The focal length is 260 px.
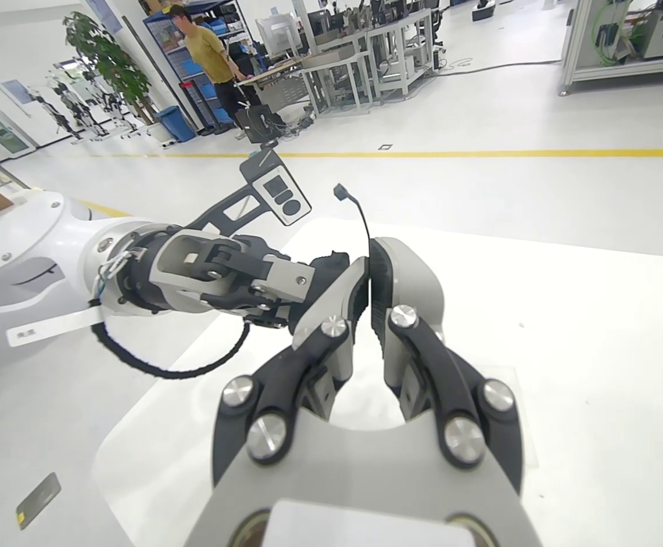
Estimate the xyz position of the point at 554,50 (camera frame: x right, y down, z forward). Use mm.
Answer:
(2873, -2893, 2761)

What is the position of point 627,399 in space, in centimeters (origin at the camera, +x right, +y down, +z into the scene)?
(32.4, 13.8, 25.1)

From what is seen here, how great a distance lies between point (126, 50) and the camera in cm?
407.9

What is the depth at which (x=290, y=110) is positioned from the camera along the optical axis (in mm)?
3833

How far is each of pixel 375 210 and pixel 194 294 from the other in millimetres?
1742

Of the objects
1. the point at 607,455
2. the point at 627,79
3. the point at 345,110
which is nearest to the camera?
the point at 607,455

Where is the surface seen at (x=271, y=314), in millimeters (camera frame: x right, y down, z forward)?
(-39, 27, 184)

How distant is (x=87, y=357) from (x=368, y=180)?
2.146 metres

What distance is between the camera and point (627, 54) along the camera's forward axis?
1671 millimetres

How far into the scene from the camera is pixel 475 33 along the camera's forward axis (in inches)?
160.48

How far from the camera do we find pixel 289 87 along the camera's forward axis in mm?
3605

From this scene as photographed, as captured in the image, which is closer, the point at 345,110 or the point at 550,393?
the point at 550,393

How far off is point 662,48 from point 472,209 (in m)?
2.137

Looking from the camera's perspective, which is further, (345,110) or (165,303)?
(345,110)

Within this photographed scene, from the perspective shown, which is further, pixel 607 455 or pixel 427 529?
pixel 607 455

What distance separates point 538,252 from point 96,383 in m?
2.049

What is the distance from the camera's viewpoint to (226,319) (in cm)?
54.4

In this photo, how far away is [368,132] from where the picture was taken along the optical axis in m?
2.815

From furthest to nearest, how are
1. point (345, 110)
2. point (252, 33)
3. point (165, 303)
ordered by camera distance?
point (252, 33)
point (345, 110)
point (165, 303)

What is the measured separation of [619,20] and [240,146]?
417.8cm

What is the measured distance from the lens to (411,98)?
317.7 centimetres

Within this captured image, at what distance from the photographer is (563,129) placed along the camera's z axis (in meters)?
1.684

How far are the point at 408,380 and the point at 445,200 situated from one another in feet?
5.875
